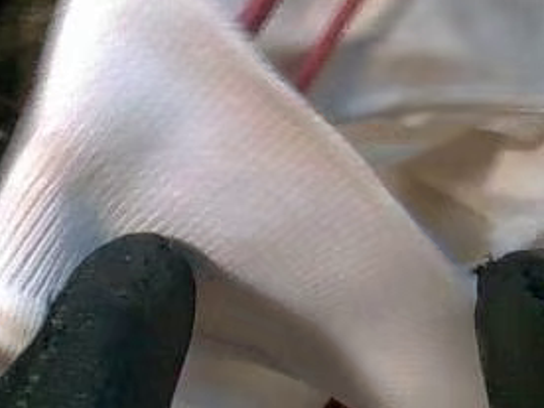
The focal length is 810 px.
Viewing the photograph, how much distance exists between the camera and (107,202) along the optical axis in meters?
0.101

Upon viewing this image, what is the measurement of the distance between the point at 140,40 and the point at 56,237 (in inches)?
1.06

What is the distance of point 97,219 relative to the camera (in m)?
0.101

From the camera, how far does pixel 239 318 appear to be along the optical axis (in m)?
0.112

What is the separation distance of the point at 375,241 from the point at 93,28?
0.044 m

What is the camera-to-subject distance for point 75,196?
0.100 meters

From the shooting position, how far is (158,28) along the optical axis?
9.6 centimetres

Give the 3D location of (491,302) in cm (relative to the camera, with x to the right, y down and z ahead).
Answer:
(2.6, 1.2, 9.4)

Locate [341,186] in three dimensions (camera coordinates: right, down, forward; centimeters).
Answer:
(0.9, -0.2, 10.0)

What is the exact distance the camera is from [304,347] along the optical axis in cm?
11.4

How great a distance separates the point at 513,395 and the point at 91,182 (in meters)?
0.056

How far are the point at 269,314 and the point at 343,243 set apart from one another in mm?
16

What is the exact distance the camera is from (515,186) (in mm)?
292

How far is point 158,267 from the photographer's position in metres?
0.086

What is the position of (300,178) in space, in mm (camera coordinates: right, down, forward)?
(4, -3, 99)

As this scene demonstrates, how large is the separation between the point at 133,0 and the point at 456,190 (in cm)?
21.4

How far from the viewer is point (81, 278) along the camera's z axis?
0.084 m
